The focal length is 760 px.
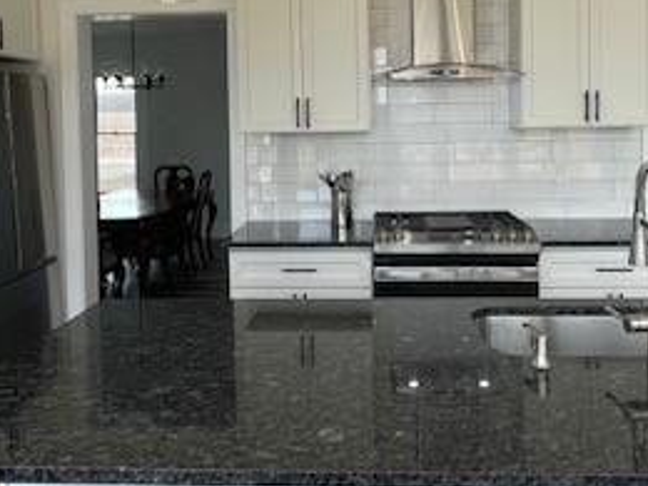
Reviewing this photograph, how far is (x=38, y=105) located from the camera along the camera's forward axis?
379 centimetres

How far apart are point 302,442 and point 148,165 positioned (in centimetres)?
857

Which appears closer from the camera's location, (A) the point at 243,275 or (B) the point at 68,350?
(B) the point at 68,350

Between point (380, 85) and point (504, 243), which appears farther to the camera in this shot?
point (380, 85)

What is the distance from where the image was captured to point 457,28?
11.3 feet

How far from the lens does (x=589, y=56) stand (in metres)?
3.50

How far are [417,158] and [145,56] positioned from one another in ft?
20.7

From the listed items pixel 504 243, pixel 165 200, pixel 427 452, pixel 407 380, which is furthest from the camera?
pixel 165 200

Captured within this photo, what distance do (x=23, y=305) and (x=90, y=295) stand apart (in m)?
0.64

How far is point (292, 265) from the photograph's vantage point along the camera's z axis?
11.4ft

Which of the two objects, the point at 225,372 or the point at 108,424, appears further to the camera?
the point at 225,372

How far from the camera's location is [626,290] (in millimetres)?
3367

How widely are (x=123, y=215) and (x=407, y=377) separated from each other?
473 cm

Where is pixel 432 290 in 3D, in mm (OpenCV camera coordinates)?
(478, 194, 3374)

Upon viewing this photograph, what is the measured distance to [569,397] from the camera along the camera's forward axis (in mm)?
1514

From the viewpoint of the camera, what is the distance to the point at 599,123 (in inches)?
140

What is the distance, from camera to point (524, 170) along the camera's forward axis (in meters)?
3.95

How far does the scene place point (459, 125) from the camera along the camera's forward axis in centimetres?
393

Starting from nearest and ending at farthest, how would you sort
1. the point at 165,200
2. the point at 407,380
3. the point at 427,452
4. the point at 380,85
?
the point at 427,452 → the point at 407,380 → the point at 380,85 → the point at 165,200

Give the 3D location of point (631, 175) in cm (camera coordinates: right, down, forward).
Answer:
(161, -36, 392)

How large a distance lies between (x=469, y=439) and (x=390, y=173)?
277 centimetres

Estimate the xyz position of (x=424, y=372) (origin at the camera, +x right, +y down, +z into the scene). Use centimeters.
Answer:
(22, 27, 167)

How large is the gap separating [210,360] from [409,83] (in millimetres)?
2498
